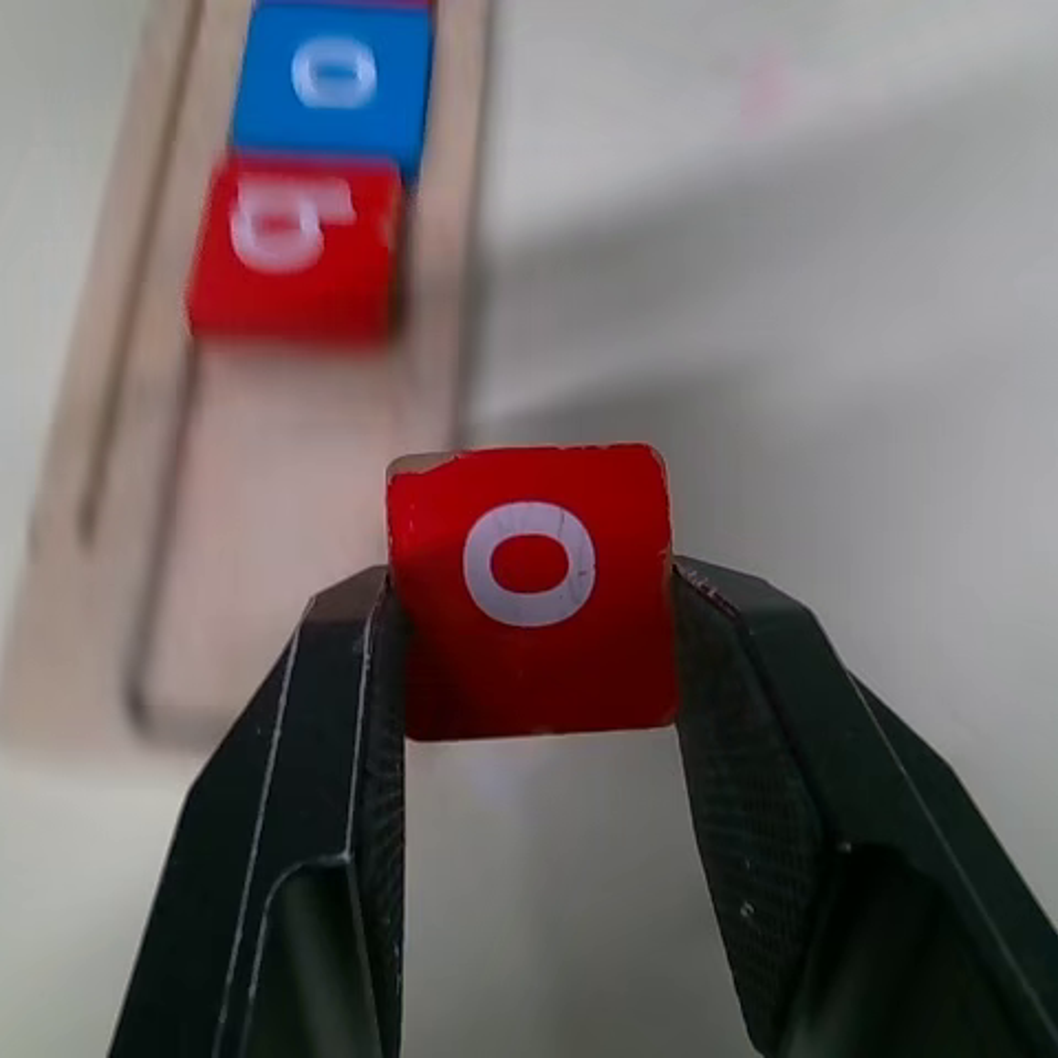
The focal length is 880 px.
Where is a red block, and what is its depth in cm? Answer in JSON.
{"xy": [530, 552], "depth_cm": 9.5}
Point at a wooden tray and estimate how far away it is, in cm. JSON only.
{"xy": [210, 486], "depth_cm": 15.5}
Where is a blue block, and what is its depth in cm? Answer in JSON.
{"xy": [333, 82], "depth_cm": 15.6}
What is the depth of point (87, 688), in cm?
14.7
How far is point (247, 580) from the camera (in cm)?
15.0
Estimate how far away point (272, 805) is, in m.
0.063
